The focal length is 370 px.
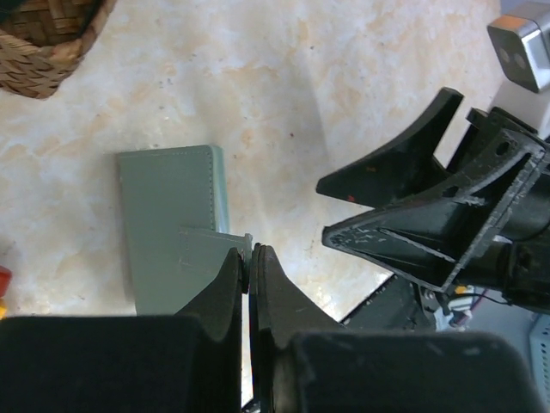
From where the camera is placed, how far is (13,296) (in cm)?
20.0

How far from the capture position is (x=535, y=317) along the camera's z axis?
0.750 metres

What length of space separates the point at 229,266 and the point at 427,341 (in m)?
0.094

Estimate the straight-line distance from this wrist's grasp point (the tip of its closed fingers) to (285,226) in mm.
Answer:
180

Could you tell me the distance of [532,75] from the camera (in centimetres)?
21.2

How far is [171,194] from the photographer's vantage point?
0.197m

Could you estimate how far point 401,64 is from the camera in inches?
16.64

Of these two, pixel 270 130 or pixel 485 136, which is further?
pixel 270 130

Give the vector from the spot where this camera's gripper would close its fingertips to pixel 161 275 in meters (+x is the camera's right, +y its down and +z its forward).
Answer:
(-0.055, 0.020, 0.056)

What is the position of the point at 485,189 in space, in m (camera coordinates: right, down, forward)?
(0.116, -0.009, 0.210)

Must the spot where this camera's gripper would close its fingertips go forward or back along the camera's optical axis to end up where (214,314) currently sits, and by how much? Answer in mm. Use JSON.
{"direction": "back", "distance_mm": 64}

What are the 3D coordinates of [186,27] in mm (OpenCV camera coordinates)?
(-63, -126, 256)

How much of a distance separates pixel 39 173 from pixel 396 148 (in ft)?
0.785

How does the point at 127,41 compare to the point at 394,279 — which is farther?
the point at 394,279

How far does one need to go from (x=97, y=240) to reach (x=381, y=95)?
319mm

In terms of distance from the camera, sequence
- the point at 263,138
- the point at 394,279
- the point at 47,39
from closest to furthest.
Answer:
the point at 47,39, the point at 263,138, the point at 394,279

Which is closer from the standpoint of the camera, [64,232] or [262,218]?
[64,232]

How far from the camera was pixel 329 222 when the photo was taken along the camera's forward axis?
364 mm

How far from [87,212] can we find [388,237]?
0.617 feet

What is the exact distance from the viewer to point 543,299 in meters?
0.407

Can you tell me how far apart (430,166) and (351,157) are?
10.0 cm

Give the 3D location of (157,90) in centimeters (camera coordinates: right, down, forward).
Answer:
(-7.9, -7.8, 24.6)

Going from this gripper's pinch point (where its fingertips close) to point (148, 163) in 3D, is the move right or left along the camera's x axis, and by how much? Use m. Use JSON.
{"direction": "left", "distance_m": 0.063}

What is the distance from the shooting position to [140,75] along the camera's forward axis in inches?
9.35

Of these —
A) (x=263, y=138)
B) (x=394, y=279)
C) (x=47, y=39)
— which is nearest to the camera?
(x=47, y=39)

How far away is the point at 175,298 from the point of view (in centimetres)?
20.2

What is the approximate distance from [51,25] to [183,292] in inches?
6.42
